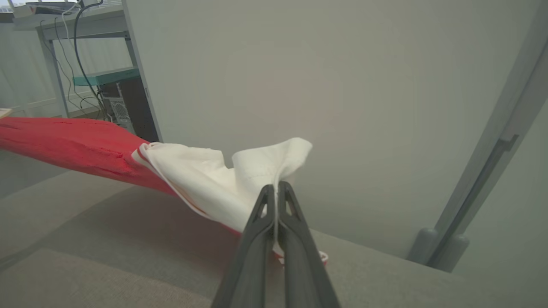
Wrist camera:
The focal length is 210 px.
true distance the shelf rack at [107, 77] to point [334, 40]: 126.7 centimeters
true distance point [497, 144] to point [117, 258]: 69.7 centimeters
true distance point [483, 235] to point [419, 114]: 34.1 centimeters
